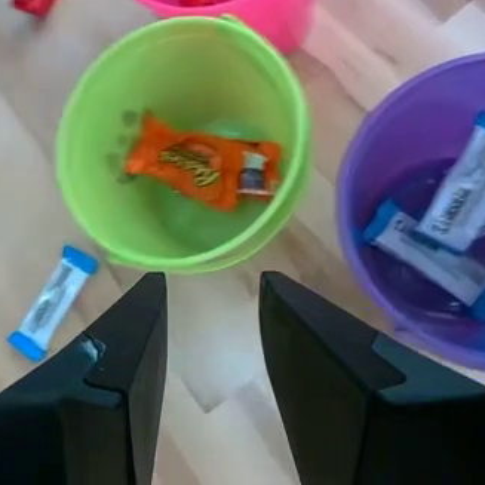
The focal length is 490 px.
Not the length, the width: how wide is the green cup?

5.8 inches

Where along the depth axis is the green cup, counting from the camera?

12.8 inches

